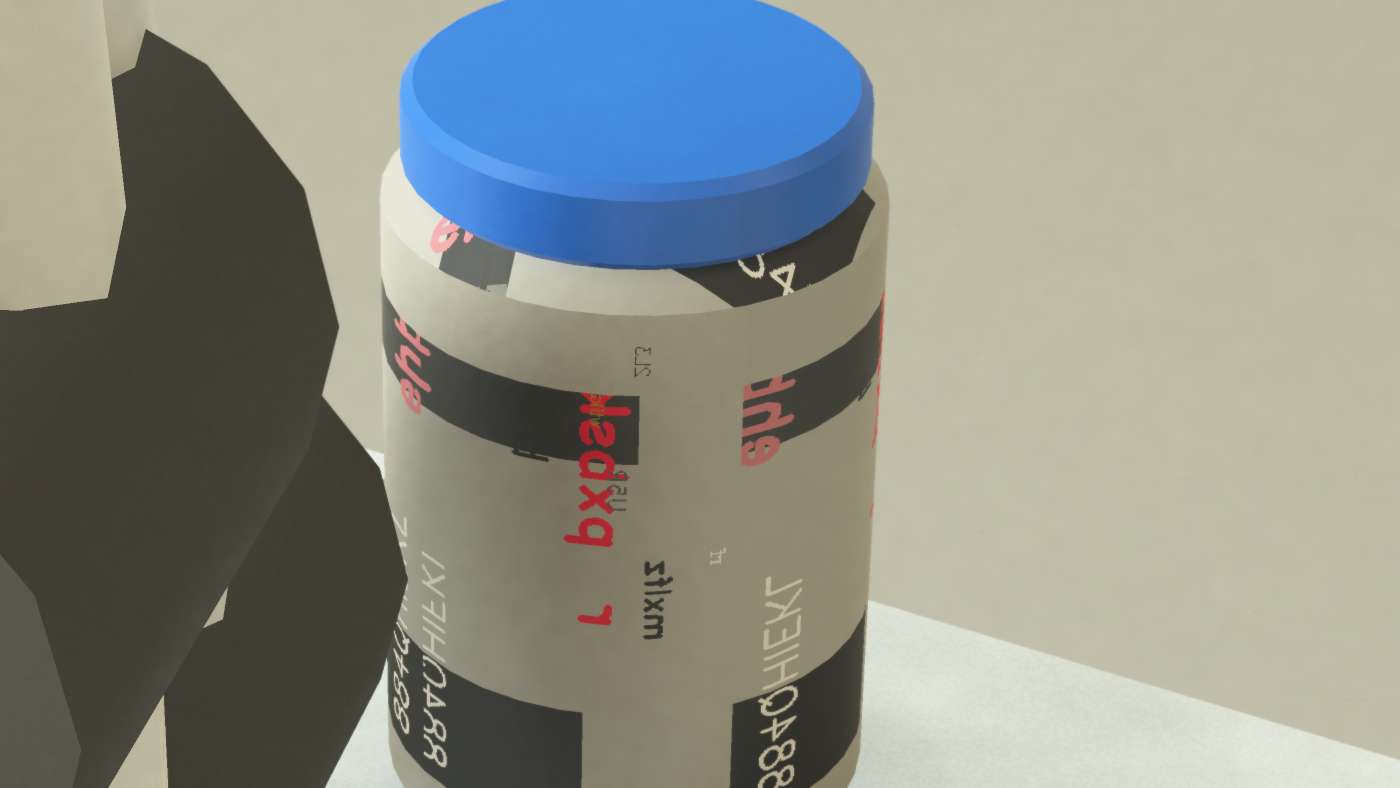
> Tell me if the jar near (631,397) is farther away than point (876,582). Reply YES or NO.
NO
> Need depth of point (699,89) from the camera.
about 0.667 metres
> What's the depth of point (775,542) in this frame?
about 0.674 metres
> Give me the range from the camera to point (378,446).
about 2.464 metres
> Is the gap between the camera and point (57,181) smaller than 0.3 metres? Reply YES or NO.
NO
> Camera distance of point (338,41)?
about 2.926 metres
